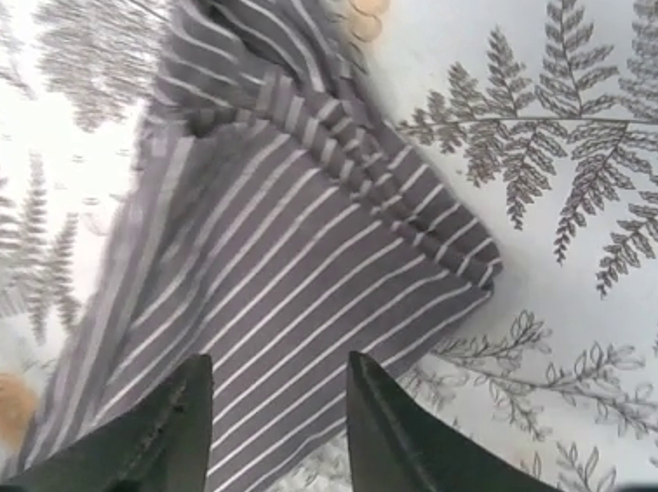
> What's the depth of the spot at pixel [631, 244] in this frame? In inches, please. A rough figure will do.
The camera is 6 inches from the spot at pixel [631, 244].
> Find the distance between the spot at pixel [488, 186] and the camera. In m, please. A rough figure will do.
0.18 meters.
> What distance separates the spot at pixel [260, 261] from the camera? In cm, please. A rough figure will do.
Around 20 centimeters.
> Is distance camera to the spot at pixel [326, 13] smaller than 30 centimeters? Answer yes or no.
Yes.
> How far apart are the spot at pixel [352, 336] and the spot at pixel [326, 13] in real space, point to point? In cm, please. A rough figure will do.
9 centimeters
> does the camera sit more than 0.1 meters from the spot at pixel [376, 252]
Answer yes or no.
Yes.
